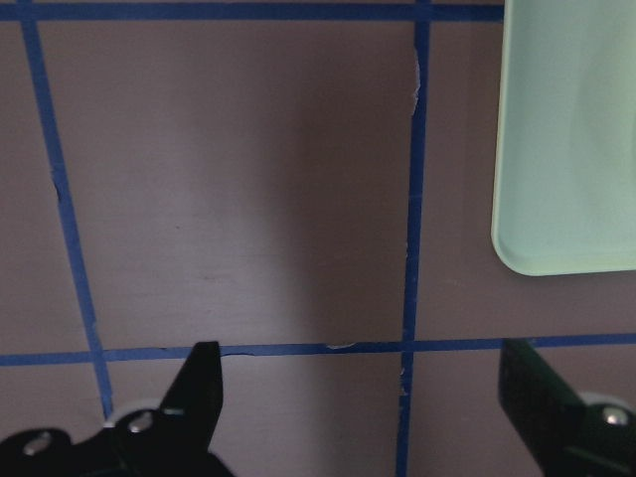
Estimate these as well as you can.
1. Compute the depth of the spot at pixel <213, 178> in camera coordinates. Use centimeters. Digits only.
31.8
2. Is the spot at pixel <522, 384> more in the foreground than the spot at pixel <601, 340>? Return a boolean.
True
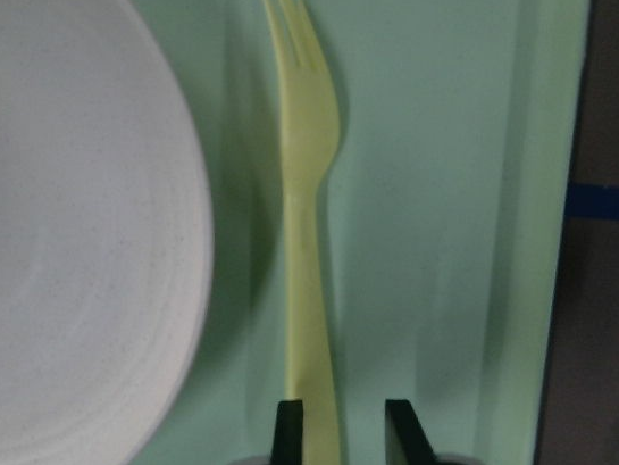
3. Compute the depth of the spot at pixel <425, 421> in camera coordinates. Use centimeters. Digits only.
17.4
